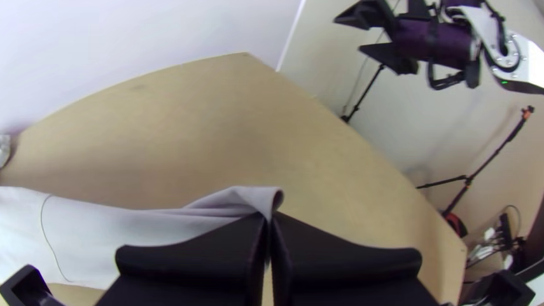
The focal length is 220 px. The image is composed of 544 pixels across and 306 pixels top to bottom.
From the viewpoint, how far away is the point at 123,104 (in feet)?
1.026

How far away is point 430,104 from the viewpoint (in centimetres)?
127.7

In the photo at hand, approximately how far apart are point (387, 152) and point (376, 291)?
1935 mm

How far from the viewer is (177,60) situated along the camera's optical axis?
18.18 inches

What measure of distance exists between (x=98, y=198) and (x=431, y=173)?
203.6cm

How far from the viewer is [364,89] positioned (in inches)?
55.08

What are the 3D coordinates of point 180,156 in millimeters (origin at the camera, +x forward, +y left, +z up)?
(286, 126, -5)

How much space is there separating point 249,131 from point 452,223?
1927 millimetres

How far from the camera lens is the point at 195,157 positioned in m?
0.293

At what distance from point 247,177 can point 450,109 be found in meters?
1.636

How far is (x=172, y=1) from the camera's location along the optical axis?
338mm

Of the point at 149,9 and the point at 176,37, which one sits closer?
the point at 149,9

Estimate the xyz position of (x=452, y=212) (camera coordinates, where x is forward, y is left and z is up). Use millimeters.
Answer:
(1392, -1594, -511)

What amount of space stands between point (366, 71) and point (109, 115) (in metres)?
1.452

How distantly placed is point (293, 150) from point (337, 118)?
0.555 ft

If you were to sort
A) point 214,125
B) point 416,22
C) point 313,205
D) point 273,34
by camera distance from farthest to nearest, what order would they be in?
point 273,34 > point 214,125 > point 313,205 > point 416,22

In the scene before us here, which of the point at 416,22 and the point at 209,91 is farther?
the point at 209,91

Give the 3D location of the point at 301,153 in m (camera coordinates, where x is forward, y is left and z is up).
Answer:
(0.359, -0.049, -0.001)

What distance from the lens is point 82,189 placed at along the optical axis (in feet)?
0.663

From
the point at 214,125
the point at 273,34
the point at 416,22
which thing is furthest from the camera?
the point at 273,34

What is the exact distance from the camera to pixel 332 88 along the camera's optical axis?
154.6 cm

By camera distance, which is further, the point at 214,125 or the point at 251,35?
the point at 251,35

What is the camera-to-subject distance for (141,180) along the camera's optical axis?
0.243 m
